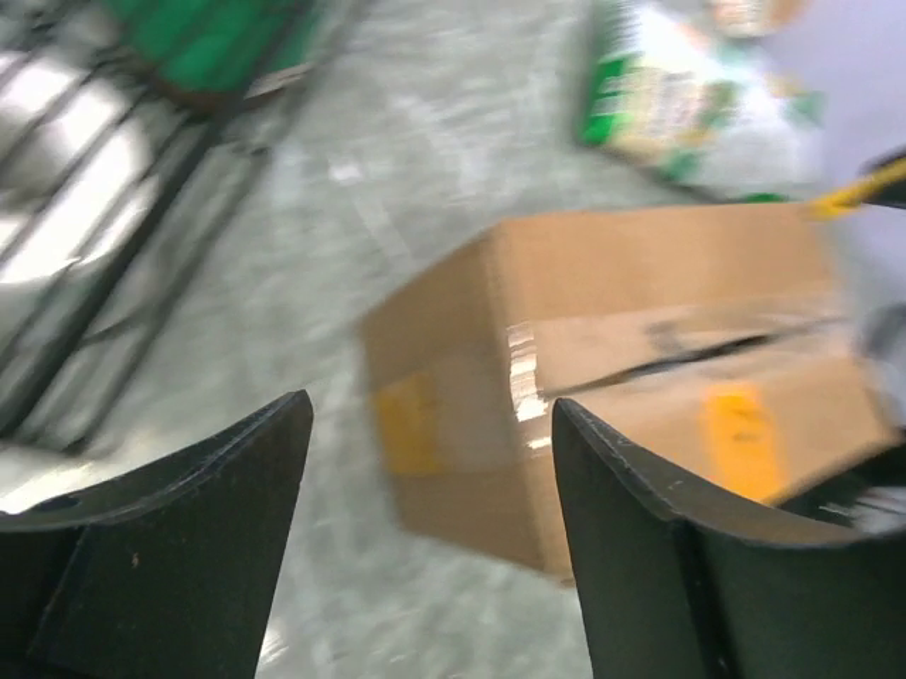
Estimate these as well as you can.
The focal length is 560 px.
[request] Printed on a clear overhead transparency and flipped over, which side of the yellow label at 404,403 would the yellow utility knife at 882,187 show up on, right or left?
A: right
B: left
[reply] B
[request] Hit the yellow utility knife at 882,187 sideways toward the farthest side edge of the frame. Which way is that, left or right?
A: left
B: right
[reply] A
